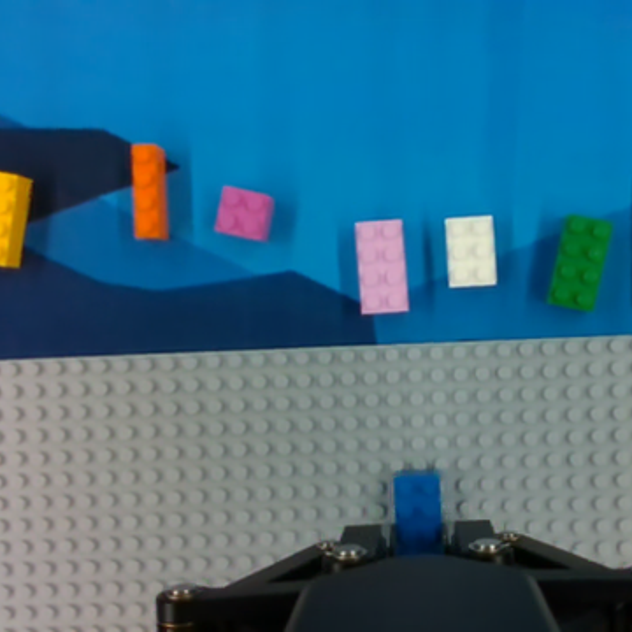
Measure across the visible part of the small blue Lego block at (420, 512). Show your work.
Physical size ≈ 1.5 cm
Edge pixels: (396, 514), (441, 512)
Size in the image = √((441 − 396)² + (514 − 512)²) = 45 px
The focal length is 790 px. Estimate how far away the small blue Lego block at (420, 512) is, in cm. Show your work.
Distance = focal length × physical size / size in the image = 790 × 1.5 / 45 = 26.3 cm
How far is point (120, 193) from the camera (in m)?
0.29
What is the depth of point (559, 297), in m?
0.28
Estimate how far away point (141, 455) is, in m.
0.29
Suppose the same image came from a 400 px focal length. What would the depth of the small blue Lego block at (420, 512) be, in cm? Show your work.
Distance = focal length × physical size / size in the image = 400 × 1.5 / 45 = 13.3 cm
